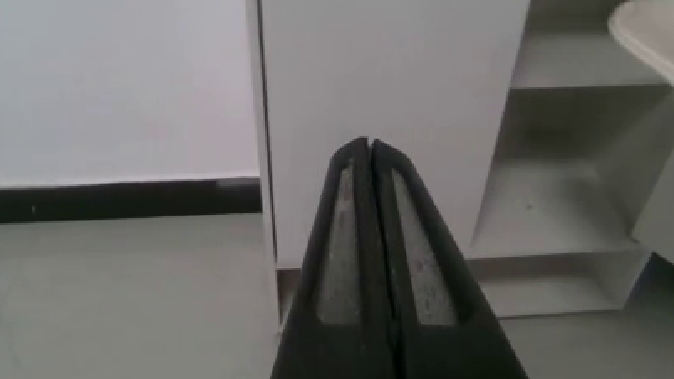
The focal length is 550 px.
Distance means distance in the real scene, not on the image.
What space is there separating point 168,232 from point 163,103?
217 millimetres

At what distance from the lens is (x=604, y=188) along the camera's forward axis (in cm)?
82.5

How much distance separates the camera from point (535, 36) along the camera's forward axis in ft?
2.337

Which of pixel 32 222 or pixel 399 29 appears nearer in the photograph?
pixel 399 29

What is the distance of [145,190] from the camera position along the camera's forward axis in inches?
35.08

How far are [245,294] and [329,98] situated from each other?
402mm

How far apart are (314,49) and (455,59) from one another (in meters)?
0.140

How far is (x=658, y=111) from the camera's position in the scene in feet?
2.304

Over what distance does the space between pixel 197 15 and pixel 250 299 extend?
418 mm

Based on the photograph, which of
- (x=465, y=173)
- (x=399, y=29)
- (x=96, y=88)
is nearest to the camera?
(x=399, y=29)

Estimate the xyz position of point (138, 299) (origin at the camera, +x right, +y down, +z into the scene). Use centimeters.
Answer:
(-30.0, 16.4, 81.2)

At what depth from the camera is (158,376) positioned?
0.732 metres

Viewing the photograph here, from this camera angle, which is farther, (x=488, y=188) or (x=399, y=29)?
(x=488, y=188)

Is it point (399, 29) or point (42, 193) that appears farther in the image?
point (42, 193)

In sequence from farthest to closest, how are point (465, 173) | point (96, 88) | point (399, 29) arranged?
point (96, 88) → point (465, 173) → point (399, 29)

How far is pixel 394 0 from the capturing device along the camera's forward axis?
0.490m

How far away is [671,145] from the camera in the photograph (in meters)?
0.678

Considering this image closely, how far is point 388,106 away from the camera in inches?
21.93

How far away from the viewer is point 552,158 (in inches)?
34.44

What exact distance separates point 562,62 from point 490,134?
146 mm

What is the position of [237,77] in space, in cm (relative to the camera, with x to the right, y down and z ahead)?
(-15.0, -16.7, 80.8)

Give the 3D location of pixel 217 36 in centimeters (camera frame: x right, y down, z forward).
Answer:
(-17.2, -22.0, 76.9)

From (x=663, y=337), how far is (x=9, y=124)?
1031 millimetres
